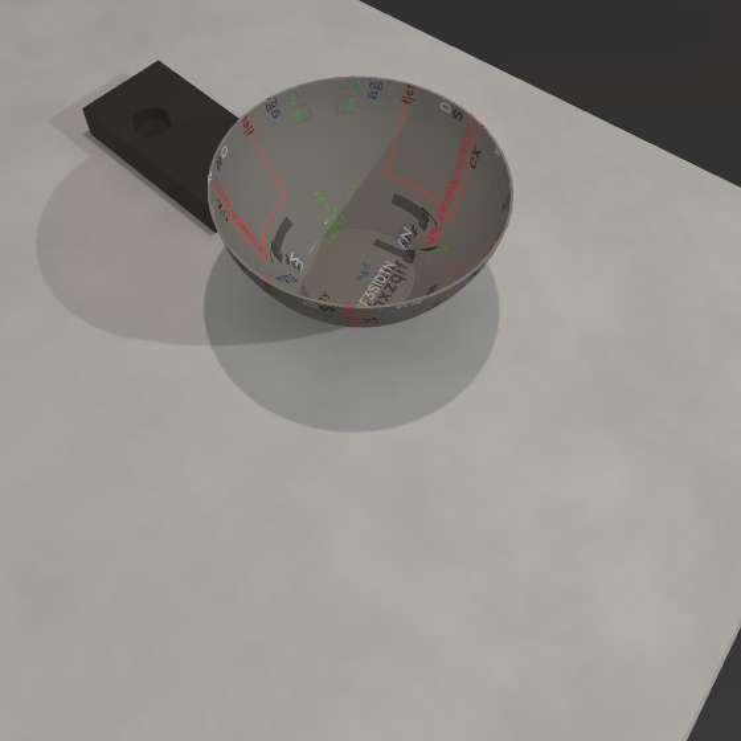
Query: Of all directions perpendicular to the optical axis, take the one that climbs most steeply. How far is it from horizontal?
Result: 30 degrees.
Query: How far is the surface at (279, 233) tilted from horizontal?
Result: 53 degrees.
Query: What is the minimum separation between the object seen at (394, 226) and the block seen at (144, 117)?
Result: 3.1 cm.
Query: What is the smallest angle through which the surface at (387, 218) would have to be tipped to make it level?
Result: 50 degrees.
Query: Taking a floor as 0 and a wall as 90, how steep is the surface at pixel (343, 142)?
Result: 60 degrees.
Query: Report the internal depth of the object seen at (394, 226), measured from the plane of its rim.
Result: 7.2 cm.
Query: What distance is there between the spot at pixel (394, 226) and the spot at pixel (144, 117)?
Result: 16.7 cm.
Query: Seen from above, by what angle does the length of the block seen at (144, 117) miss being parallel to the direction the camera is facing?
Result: 51 degrees.
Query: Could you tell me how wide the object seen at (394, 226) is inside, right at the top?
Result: 14.2 cm.
